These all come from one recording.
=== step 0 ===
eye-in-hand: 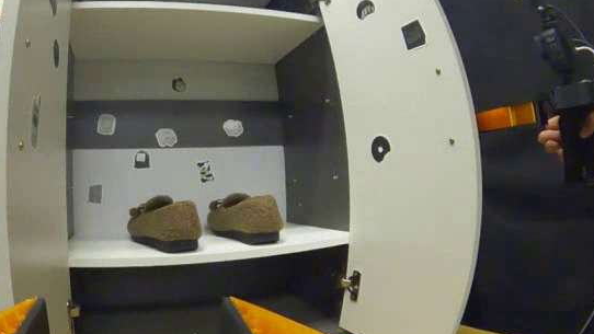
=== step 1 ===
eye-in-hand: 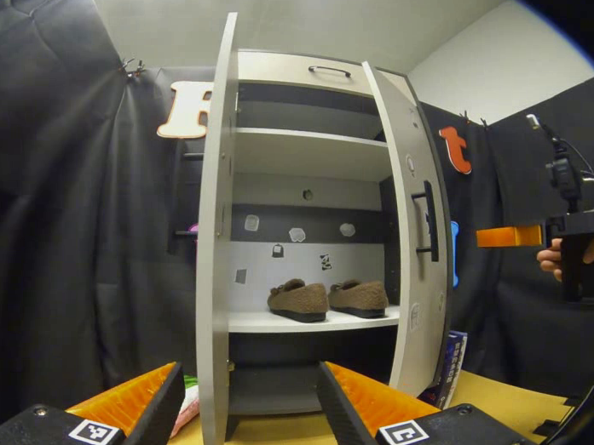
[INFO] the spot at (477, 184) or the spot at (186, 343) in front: The spot at (186, 343)
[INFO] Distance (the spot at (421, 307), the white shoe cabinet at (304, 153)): 50.8 centimetres
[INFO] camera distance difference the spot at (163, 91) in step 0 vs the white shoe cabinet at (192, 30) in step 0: 10.4 centimetres
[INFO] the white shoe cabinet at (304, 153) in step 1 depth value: 70.3 centimetres
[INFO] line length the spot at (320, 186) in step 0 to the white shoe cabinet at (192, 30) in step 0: 44.1 centimetres
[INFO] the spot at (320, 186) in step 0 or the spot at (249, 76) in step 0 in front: The spot at (320, 186) in step 0
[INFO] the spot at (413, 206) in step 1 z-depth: 41.7 centimetres
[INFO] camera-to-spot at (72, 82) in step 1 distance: 47.5 centimetres
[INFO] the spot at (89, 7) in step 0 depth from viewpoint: 45.5 centimetres
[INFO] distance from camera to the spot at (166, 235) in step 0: 47.8 centimetres
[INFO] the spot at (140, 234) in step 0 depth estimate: 53.8 centimetres
